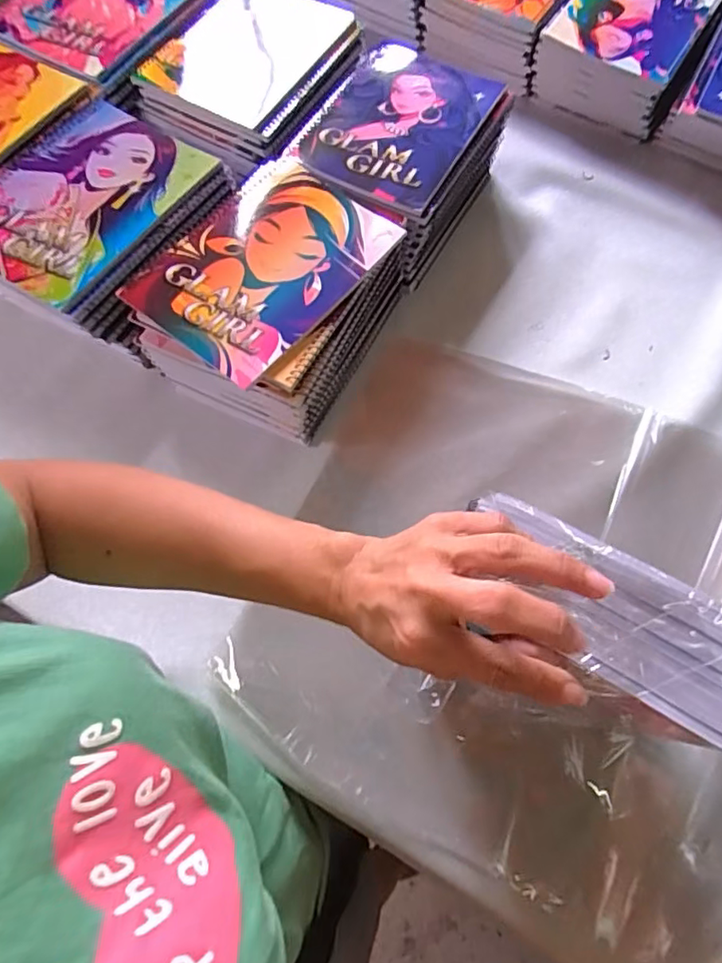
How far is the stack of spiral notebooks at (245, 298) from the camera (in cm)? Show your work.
Edge pixels: (333, 187), (203, 396)
True size ≈ 23.0 cm
Size in the image = √((333 − 203)² + (396 − 187)²) = 246 px
Focal length ≈ 550 px
Distance from the camera = focal length × true size ÷ size in the image = 550 × 23.0 ÷ 246 = 51.4 cm
